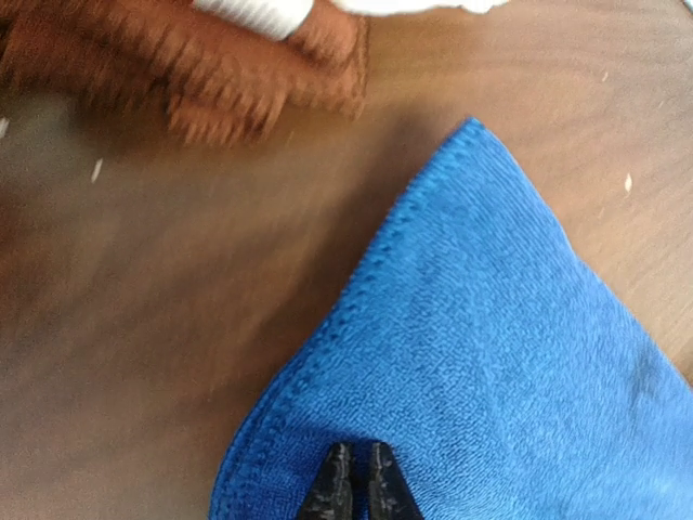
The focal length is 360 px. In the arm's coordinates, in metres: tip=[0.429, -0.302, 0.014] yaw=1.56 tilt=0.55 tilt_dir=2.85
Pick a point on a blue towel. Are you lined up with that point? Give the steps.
Blue towel: pixel (472, 349)
Spot straight below the gripper: (359, 460)
Offset right in the picture ≈ 0.032 m
Offset up in the picture ≈ 0.031 m
Picture right, in the arm's axes = (cos(yaw), sin(yaw)) = (cos(1.56), sin(1.56)) = (0.011, 1.000)
Picture up, in the arm's axes = (-sin(yaw), cos(yaw)) = (-1.000, 0.011)
Move = offset right * picture right + offset up * picture up = 0.032 * (0.011, 1.000) + 0.031 * (-1.000, 0.011) = (-0.031, 0.032) m
New position = tip + move = (0.429, -0.302) + (-0.031, 0.032) = (0.398, -0.270) m
Distance to move = sqrt((-0.031)^2 + 0.032^2) = 0.045 m
Lined up (within 0.02 m)? 0.045 >= 0.02, so no
